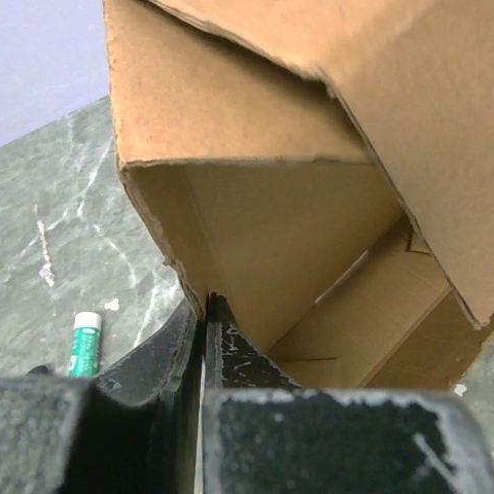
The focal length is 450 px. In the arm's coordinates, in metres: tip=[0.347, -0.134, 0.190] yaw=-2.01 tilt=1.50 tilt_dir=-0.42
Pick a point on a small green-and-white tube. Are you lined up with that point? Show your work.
Small green-and-white tube: at (86, 343)
Going straight down, the gripper lands at: (208, 301)
Offset right in the picture ≈ -0.135 m
Offset up in the picture ≈ 0.061 m (measured parallel to the ground, though from here the point appears below the landing spot)
Picture right, in the arm's axes = (cos(yaw), sin(yaw)) = (cos(-2.01), sin(-2.01)) = (-0.425, -0.905)
Picture up, in the arm's axes = (-sin(yaw), cos(yaw)) = (0.905, -0.425)
Move = offset right · picture right + offset up · picture up = -0.135 · (-0.425, -0.905) + 0.061 · (0.905, -0.425) = (0.113, 0.096) m
New position = tip + move = (0.347, -0.134) + (0.113, 0.096) = (0.460, -0.038) m
Length of the move = √(0.113² + 0.096²) = 0.148 m
Lined up (within 0.02 m)? 0.148 ≥ 0.02, so no
